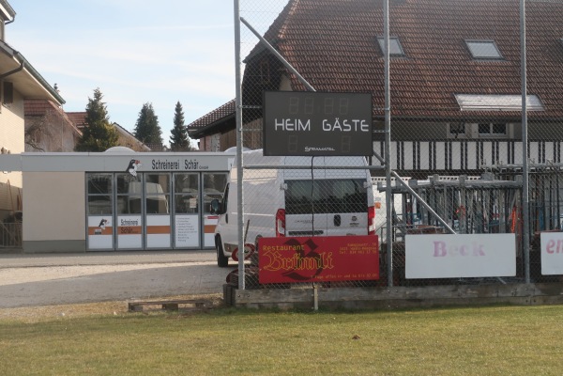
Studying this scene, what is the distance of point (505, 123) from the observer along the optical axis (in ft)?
92.2

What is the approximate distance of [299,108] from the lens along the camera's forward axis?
12828 mm

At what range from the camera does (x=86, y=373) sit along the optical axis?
7.92 meters

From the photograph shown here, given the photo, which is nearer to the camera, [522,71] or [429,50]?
[522,71]

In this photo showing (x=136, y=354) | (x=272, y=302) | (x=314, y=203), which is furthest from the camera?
(x=314, y=203)

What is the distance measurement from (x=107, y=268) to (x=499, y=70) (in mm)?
15252

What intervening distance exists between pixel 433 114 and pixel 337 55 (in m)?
3.69

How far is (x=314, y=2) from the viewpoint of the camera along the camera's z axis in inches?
1148

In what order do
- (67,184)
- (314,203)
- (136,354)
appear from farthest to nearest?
(67,184) → (314,203) → (136,354)

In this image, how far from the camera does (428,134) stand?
89.5ft

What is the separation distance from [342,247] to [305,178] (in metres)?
2.91

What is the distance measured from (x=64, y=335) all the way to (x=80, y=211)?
16.2 m

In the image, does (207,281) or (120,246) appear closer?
(207,281)

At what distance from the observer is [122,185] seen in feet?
86.2

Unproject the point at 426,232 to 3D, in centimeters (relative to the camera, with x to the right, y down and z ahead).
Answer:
(254, 78, 1548)

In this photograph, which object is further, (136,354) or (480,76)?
(480,76)

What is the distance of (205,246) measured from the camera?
26.8 m

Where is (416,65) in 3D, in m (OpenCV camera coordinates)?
(4.36, -3.96, 28.66)

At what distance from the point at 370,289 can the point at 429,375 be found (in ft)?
17.1

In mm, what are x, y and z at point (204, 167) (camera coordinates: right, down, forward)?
(-2321, -605, 26547)

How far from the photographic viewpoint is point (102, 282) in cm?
1717

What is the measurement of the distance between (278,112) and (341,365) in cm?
533

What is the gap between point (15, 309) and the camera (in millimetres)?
13312
